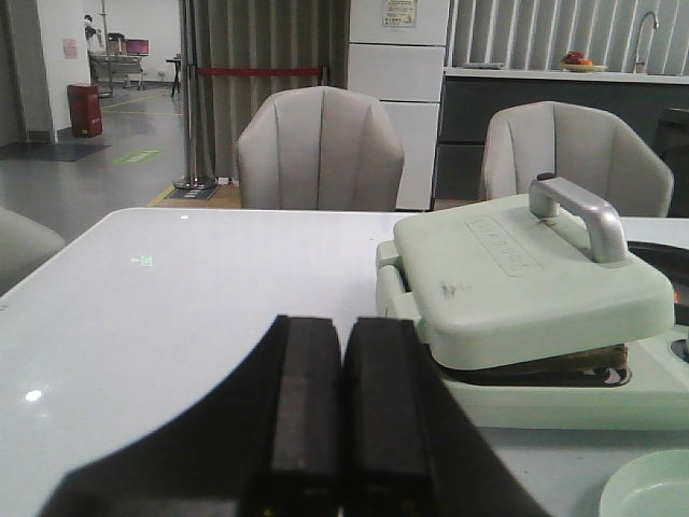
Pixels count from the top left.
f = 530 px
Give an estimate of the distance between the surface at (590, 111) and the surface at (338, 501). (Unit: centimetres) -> roughly 152.2 cm
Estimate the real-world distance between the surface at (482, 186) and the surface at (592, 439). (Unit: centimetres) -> I get 95.0 cm.
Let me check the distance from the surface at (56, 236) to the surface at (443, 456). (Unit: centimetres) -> Approximately 79.7 cm.
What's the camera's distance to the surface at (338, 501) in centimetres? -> Roughly 7.0 cm from the viewpoint.
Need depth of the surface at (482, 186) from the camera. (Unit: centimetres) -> Roughly 129.3 cm from the viewpoint.
